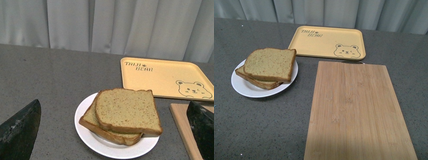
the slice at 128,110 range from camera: 39.6 centimeters.
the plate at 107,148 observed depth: 36.1 centimeters.
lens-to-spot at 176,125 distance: 46.6 centimeters.
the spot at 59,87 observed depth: 54.4 centimeters.
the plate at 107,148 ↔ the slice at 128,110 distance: 9.2 centimeters.
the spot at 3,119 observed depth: 42.2 centimeters.
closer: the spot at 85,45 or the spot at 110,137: The spot at 110,137.
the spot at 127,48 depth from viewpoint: 74.0 centimeters.
